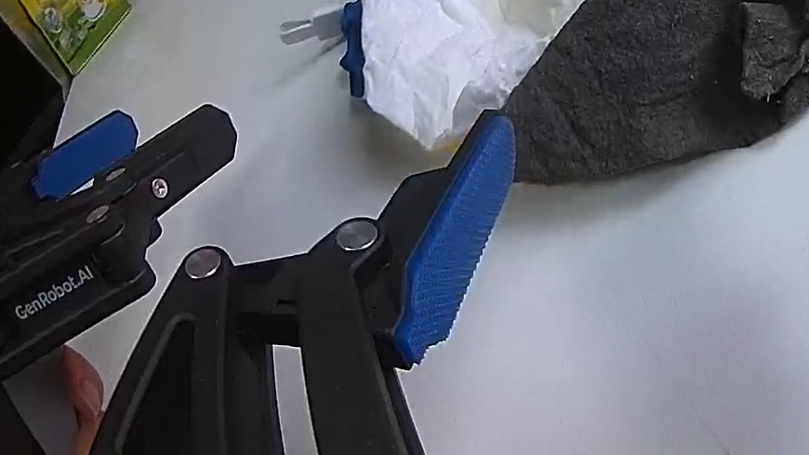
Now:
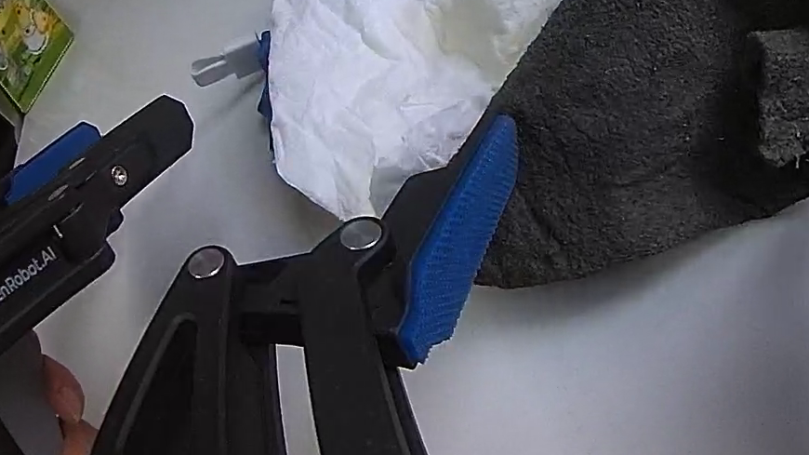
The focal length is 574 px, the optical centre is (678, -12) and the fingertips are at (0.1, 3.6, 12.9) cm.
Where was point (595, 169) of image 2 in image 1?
[624, 91]
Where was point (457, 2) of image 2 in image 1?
out of view
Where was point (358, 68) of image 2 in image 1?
[438, 28]
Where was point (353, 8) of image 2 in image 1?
out of view
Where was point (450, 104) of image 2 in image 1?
[517, 50]
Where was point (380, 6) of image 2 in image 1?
out of view
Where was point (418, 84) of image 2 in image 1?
[487, 42]
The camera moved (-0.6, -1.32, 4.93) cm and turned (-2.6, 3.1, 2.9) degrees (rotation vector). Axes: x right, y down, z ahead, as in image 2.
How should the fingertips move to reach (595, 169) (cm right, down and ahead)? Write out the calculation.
In image 1: (624, 91)
Lens distortion: small
Without the rotation = (624, 91) rotated by (2.6, -3.1, -2.9) degrees = (598, 68)
Parallax in y = 68 − 169 = -101 px
Pixels from centre = 68 − (-12) = 80 px
Depth = (focal length × move down − pixels from centre × move ahead) / parallax = (574 × (-1.32) − 80 × 4.93) / (-101) = (-757.68 − 394.4) / (-101) = -1152.08 / (-101) = 11.4 cm
Right of the camera = (x − centre x) × depth / focal length = (595 − 678) × 11.4 / 574 = -1.6 cm
Down from the camera = (y − centre y) × depth / focal length = (169 − (-12)) × 11.4 / 574 = 3.6 cm
Offset = (right, down, depth) − fingertips = (-1.6, 3.6, 11.4) − (0.1, 3.6, 12.9) = (-1.7, 0.0, -1.5) cm
If I closed now, would that point be between the fingertips? yes
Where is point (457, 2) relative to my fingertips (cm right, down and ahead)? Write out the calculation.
In image 1: out of view, so can't triangulate
Estimated depth ≈ 16.4 cm
Right of the camera ≈ -6.7 cm
Down from the camera ≈ 0.4 cm
Offset = (right, down, depth) − fingertips = (-6.7, 0.4, 16.4) − (0.1, 3.6, 12.9) = (-6.8, -3.2, 3.5) cm
If I closed now, would that point be between the fingertips? no
